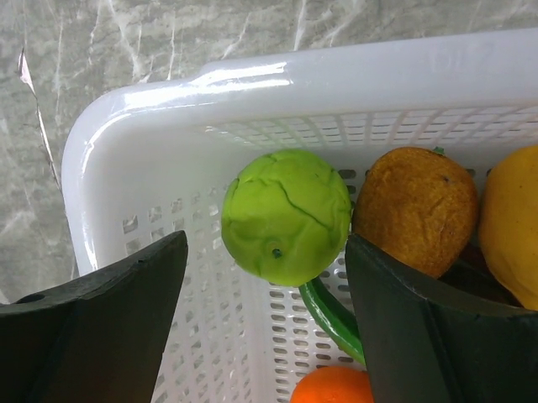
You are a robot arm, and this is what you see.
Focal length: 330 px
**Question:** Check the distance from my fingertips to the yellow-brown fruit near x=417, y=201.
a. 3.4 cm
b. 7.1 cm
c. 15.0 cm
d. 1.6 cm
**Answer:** b.

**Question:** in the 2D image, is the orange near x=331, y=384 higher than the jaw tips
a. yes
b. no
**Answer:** b.

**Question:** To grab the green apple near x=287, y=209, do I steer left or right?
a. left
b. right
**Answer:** b.

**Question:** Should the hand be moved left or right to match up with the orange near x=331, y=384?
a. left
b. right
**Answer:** b.

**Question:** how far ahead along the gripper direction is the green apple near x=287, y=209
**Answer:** 0.5 cm

